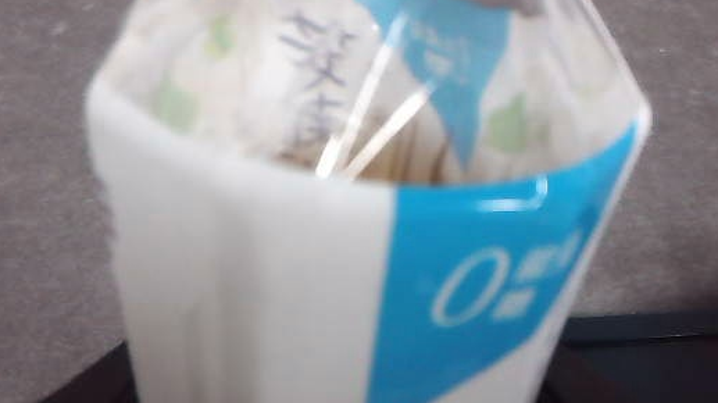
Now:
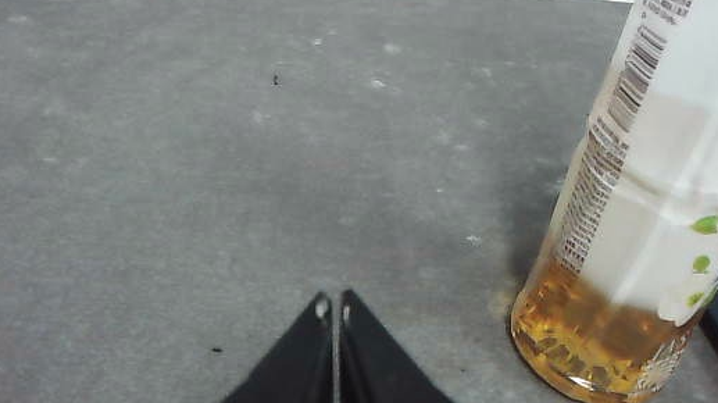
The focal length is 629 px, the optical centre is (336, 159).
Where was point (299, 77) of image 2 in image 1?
[9, 103]
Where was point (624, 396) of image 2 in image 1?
out of view
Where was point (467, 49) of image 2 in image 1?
hidden
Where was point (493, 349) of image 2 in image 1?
out of view
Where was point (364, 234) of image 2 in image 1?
out of view
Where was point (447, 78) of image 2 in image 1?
hidden
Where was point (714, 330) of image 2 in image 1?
out of view
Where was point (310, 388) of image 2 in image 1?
on the gripper
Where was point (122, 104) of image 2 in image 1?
out of view
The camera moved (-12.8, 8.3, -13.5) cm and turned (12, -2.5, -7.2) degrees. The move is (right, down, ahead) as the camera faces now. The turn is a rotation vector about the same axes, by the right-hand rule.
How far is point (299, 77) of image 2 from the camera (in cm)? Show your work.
In image 1: (9, 103)
Lens distortion: small
Corrected for the turn = (9, 103) rotated by (-12, 2.5, 7.2) degrees = (45, 197)
Shift in x = 45 - 299 = -254 px
Pixels from centre = 45 - 336 = -291 px
Depth = (focal length * move right - pixels from centre * move ahead) / shift = (629 * (-12.8) - (-291) * (-13.5)) / (-254) = (-8051.2 - 3928.5) / (-254) = -11979.7 / (-254) = 47.2 cm
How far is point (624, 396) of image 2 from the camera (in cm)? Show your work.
In image 1: out of view, so can't triangulate
Depth ~ 24.7 cm
